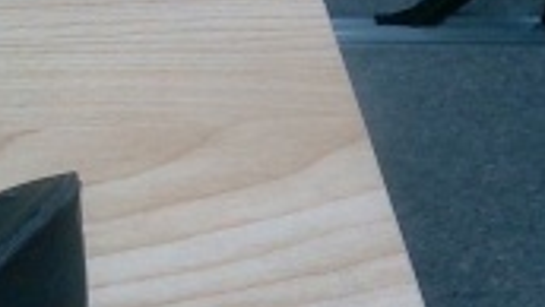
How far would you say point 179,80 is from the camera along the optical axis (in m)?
0.202

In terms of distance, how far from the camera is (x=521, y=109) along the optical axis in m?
1.195

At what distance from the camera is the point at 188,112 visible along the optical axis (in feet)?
0.630

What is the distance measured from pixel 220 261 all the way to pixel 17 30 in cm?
11.2

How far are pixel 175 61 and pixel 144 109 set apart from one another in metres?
0.024

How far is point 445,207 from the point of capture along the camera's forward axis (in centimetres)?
100.8

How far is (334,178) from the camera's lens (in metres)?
0.176

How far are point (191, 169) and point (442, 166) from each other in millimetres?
943

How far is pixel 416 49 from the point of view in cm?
131.6

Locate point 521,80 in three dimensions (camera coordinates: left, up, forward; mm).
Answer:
(-456, 133, 1259)

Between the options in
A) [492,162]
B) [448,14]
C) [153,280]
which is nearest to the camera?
[153,280]

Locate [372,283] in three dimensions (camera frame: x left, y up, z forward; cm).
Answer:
(-2.2, -2.9, 15.2)

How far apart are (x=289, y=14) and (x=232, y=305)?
0.118 metres

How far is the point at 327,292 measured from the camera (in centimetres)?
14.9

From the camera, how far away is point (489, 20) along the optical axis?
1.376 m

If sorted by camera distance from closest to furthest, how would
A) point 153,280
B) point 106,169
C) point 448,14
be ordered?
point 153,280 < point 106,169 < point 448,14

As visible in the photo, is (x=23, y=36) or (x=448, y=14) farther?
(x=448, y=14)

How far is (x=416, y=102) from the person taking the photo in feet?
3.916

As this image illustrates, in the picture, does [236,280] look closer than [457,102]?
Yes

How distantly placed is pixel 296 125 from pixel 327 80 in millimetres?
24

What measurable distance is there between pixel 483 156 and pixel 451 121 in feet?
0.305

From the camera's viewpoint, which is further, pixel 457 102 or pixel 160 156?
pixel 457 102

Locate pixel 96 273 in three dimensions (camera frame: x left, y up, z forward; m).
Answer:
(0.038, -0.026, 0.150)
